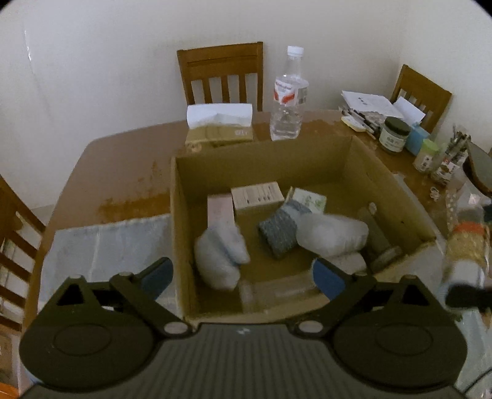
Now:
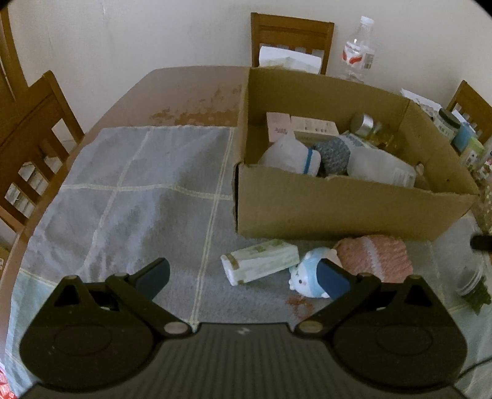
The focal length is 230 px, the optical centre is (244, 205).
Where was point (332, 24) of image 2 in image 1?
[260, 43]
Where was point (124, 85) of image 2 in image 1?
[69, 148]
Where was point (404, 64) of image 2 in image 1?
[340, 64]
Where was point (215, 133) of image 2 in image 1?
[160, 227]
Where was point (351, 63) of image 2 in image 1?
[284, 103]
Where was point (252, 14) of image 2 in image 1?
[178, 52]
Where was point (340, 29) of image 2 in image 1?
[270, 46]
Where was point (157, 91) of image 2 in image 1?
[97, 174]
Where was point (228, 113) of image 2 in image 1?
[169, 193]
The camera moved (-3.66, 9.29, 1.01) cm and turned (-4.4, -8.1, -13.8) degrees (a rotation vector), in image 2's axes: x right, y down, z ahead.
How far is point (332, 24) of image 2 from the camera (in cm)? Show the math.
Match in image 1: (260, 43)
Lens distortion: too large to triangulate
Depth by eye ≈ 74.2 cm
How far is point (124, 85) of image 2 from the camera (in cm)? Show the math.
Match in image 1: (69, 148)
Lens distortion: too large to triangulate
Depth by eye ≈ 111.1 cm
